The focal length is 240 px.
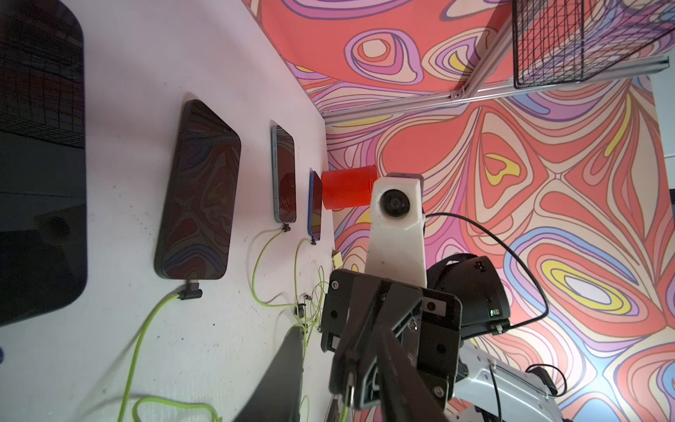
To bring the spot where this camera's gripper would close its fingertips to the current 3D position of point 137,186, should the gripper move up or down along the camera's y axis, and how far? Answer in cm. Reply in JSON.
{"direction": "up", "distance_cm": 6.4}

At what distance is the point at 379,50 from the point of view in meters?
0.522

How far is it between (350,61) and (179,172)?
0.485 m

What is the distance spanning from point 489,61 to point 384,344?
0.682m

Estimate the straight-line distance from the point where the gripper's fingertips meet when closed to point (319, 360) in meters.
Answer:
0.489

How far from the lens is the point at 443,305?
6.72 inches

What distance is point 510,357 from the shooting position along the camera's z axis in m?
0.700

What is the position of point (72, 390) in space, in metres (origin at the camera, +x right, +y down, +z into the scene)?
(-0.138, 0.089, 0.122)

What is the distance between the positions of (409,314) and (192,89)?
25.6 cm

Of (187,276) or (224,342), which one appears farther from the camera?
(224,342)

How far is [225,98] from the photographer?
0.872 ft

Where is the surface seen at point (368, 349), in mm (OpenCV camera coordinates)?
(14, 65, 115)

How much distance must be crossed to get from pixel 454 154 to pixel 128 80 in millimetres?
774

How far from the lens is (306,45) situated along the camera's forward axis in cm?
47.7

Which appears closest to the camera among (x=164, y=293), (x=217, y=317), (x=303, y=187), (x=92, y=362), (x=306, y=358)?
(x=92, y=362)

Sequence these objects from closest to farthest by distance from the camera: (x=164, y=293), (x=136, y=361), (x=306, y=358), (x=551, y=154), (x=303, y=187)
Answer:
1. (x=136, y=361)
2. (x=164, y=293)
3. (x=306, y=358)
4. (x=303, y=187)
5. (x=551, y=154)

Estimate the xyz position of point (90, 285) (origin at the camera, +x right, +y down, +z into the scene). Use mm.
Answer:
(-141, 41, 133)

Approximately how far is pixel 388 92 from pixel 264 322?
0.651m

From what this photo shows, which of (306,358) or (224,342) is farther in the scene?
(306,358)

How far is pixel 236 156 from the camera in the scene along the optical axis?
266 millimetres

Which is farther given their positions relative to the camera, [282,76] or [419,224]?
[282,76]

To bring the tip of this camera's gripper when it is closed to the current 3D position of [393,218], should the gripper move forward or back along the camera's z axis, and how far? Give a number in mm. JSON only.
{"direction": "forward", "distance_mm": 79}

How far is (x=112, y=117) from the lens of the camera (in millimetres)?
151

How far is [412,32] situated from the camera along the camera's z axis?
48.1cm

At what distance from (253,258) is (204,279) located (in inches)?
3.38

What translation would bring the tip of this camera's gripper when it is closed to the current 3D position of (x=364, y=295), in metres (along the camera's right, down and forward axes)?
(0.017, 0.003, 0.058)

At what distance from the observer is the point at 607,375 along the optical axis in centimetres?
65.1
